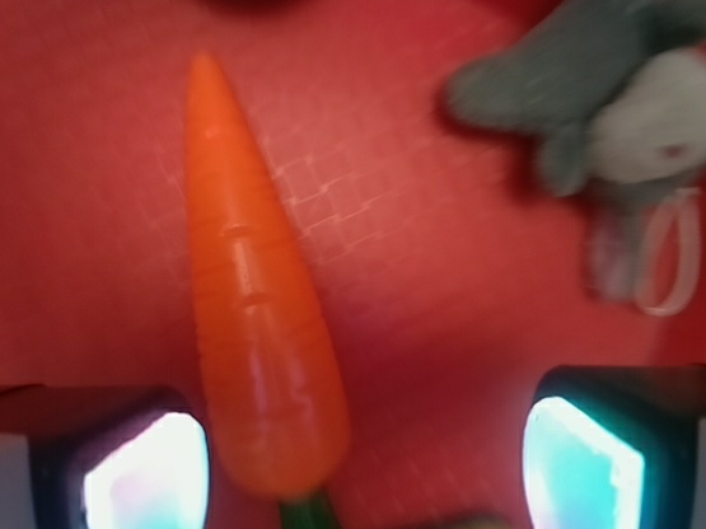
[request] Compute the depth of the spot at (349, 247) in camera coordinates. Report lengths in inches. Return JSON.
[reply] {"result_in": 4.4}
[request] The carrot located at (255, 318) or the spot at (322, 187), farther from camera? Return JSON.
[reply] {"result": "spot at (322, 187)"}
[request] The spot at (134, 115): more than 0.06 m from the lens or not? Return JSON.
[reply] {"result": true}
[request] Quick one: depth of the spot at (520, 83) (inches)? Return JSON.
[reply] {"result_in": 3.9}
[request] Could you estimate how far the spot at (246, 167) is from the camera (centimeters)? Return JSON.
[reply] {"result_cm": 8.5}
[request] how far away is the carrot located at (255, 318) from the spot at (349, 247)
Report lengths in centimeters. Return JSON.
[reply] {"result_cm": 4.0}
